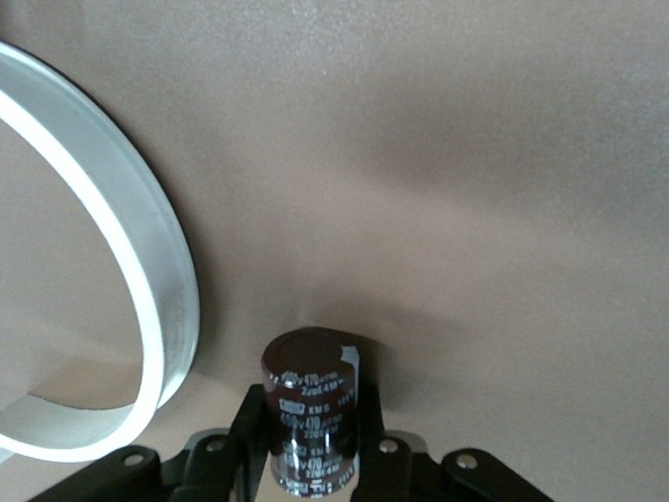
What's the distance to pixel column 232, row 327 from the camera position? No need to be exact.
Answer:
16cm
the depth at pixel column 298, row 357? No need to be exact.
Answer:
14cm
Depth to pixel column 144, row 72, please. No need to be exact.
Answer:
13cm
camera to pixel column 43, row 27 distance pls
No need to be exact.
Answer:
13cm
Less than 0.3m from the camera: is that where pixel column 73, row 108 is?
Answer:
yes
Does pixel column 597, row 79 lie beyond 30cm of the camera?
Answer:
no
